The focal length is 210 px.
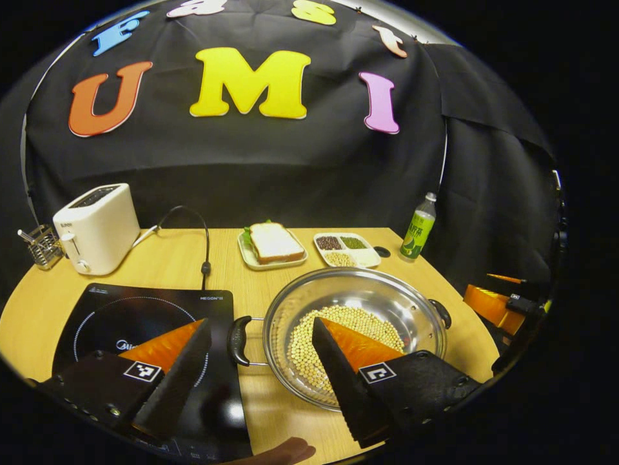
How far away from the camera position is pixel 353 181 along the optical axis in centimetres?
74.8

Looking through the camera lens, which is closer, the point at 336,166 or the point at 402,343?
the point at 402,343

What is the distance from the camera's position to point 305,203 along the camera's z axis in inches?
28.39

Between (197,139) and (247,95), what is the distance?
0.215m

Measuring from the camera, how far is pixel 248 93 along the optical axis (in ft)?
1.505

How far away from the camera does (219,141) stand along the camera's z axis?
50.3 cm

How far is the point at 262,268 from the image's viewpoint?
0.412 meters

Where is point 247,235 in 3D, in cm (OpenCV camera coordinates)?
(-14.8, 0.8, 47.6)

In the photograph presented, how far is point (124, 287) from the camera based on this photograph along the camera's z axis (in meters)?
0.216

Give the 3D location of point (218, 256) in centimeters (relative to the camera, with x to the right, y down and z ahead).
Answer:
(-20.5, 6.1, 43.0)

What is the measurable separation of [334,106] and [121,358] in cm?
78.0

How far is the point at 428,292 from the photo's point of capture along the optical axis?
1.377 ft

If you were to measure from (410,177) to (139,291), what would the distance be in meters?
1.037

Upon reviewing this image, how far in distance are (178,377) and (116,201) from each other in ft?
1.476

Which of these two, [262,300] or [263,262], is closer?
[262,300]

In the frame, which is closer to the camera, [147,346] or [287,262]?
[147,346]

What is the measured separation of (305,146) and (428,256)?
87.7 cm

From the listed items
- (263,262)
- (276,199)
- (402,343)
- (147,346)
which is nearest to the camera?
(147,346)

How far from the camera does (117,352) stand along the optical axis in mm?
118

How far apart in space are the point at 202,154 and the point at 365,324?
2.049 feet

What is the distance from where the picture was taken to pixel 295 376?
0.685 ft

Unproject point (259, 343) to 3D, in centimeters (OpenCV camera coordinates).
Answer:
(-6.5, 18.5, 25.4)

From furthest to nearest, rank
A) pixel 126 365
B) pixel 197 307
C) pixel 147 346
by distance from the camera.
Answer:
pixel 197 307, pixel 147 346, pixel 126 365
